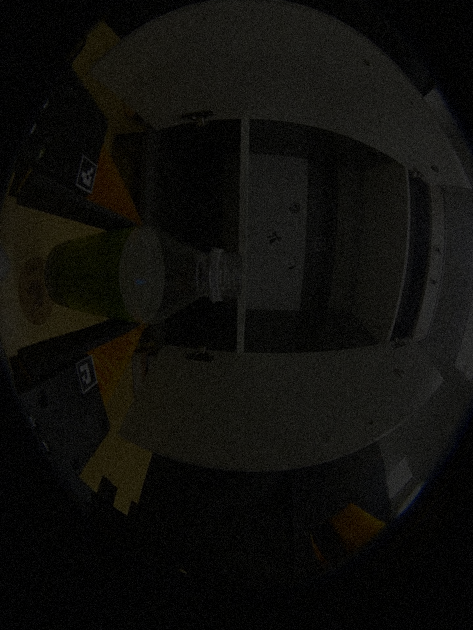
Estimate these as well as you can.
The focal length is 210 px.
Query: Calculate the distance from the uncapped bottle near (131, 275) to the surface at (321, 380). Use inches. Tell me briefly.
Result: My estimate is 14.8 inches.
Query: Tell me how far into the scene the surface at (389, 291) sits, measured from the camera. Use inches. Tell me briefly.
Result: Estimated at 16.1 inches.
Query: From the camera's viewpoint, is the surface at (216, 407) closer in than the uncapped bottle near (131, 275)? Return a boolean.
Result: false
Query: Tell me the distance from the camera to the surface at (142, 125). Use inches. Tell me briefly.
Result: 13.5 inches or so.
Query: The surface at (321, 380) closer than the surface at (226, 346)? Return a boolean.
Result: true
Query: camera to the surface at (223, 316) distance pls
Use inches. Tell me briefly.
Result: Roughly 23.3 inches.
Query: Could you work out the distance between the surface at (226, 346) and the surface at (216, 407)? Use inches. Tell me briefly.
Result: approx 6.7 inches
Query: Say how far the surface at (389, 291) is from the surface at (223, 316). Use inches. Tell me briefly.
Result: The distance is about 20.7 inches.
